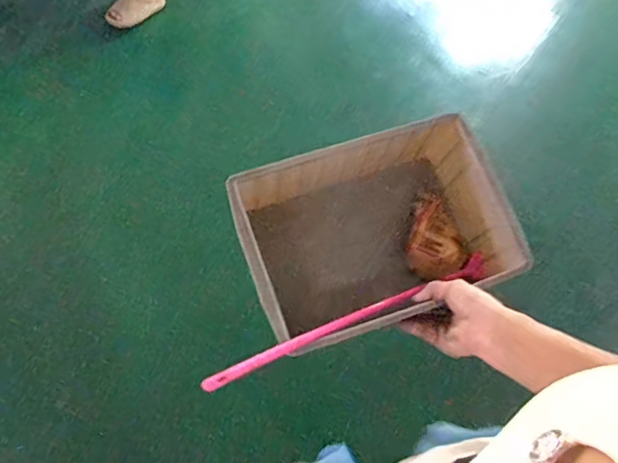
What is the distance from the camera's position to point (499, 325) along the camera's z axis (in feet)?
1.62

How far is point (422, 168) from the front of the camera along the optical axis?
72.3cm

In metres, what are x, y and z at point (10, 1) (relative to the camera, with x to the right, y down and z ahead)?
(-1.105, -0.852, 1.960)

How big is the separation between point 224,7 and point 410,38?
85.4cm

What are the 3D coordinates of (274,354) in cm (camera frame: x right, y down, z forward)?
(-3.4, 12.0, 51.5)

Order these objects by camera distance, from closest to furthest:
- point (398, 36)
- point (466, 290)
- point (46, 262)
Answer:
point (466, 290)
point (46, 262)
point (398, 36)

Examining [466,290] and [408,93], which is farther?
[408,93]

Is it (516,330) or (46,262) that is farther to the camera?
(46,262)

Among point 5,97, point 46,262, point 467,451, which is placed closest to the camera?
point 467,451

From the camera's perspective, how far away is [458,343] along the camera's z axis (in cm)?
51.9

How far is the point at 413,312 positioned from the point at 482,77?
1667 millimetres

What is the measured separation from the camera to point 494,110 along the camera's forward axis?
6.786ft

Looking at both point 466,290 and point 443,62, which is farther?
point 443,62

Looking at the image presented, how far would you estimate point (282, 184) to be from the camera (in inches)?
27.08

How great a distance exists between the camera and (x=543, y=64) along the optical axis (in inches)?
78.33

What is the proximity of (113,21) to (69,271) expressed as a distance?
93.8 cm

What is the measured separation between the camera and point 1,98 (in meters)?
1.90

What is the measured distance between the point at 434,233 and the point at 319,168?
17.6 centimetres

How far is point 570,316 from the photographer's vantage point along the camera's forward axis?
1.24 m

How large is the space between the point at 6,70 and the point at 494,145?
1.88 m

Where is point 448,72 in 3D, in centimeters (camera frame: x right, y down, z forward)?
(52.8, -60.2, 200.2)

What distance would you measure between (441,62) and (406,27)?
197 millimetres

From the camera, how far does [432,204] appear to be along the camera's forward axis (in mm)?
646
